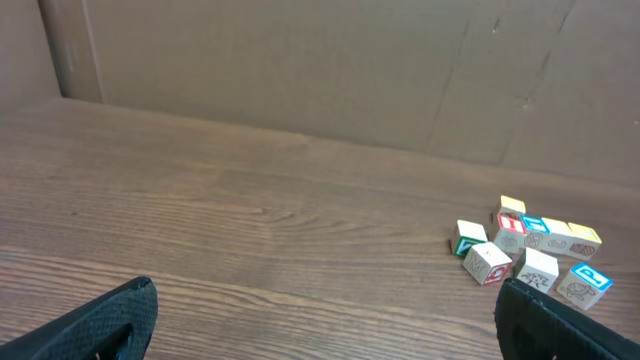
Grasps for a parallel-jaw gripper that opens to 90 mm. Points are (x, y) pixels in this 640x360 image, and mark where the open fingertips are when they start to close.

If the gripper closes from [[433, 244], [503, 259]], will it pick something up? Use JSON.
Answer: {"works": true}

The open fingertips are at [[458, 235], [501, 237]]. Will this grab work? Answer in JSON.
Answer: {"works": false, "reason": "finger_hits_object"}

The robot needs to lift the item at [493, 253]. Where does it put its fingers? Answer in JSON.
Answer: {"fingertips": [[445, 231], [495, 287]]}

